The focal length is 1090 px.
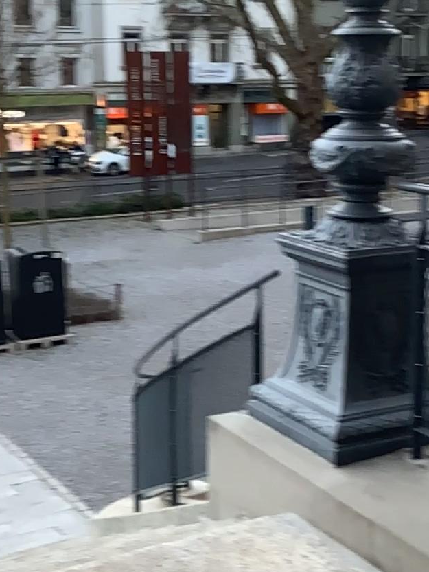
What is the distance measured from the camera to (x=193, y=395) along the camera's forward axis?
4.55 meters

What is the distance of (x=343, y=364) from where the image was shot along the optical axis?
4026 mm

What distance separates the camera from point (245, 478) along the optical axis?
4.20 m

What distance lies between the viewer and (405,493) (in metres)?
3.67

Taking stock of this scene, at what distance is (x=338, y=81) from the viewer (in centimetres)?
399

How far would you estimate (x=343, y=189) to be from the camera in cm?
404
